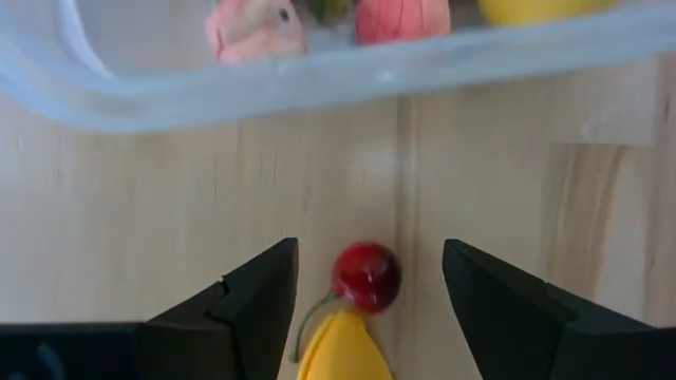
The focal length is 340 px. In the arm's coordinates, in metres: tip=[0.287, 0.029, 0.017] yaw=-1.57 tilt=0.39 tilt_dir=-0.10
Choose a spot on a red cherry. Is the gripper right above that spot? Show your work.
Red cherry: at (365, 277)
Spot straight below the gripper: (368, 248)
Gap right in the picture: about -0.001 m
Gap up in the picture: about -0.010 m
Picture right, in the arm's axes = (cos(yaw), sin(yaw)) = (cos(-1.57), sin(-1.57)) = (0.001, -1.000)
Picture up, in the arm's axes = (-sin(yaw), cos(yaw)) = (1.000, 0.001)
Move = gap right * picture right + gap up * picture up = -0.001 * (0.001, -1.000) + (-0.010) * (1.000, 0.001) = (-0.010, 0.001) m
Target = tip + move = (0.287, 0.029) + (-0.010, 0.001) = (0.277, 0.030) m
Distance to move = sqrt((-0.010)^2 + 0.001^2) = 0.010 m
Lined up (within 0.02 m)? 0.010 < 0.02, so yes
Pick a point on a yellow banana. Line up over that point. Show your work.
Yellow banana: at (340, 354)
Spot straight below the gripper: (368, 248)
Gap right in the picture: about -0.010 m
Gap up in the picture: about -0.037 m
Picture right, in the arm's axes = (cos(yaw), sin(yaw)) = (cos(-1.57), sin(-1.57)) = (0.001, -1.000)
Picture up, in the arm's axes = (-sin(yaw), cos(yaw)) = (1.000, 0.001)
Move = gap right * picture right + gap up * picture up = -0.010 * (0.001, -1.000) + (-0.037) * (1.000, 0.001) = (-0.037, 0.010) m
Target = tip + move = (0.287, 0.029) + (-0.037, 0.010) = (0.250, 0.039) m
Distance to move = sqrt((-0.037)^2 + 0.010^2) = 0.038 m
Lined up already (within 0.02 m)? 0.038 >= 0.02, so no
